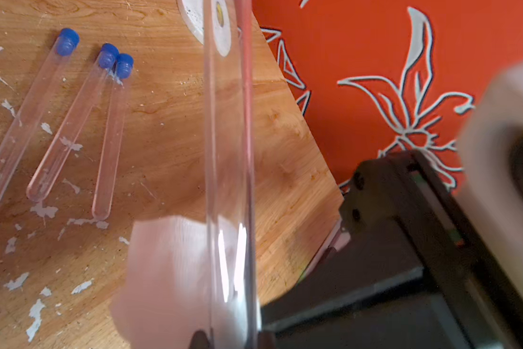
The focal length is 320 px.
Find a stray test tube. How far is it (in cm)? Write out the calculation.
Position in the image: (125, 61)
Edge pixels: (100, 220), (125, 53)
Span in pixels = sqrt((125 - 100)^2 + (220 - 53)^2) = 169 px
Real span: about 15.6 cm
Distance from the camera = focal length * real span / span in pixels = 320 * 15.6 / 169 = 29.5 cm
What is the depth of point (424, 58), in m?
0.565
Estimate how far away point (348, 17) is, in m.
0.613
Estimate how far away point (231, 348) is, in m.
0.092
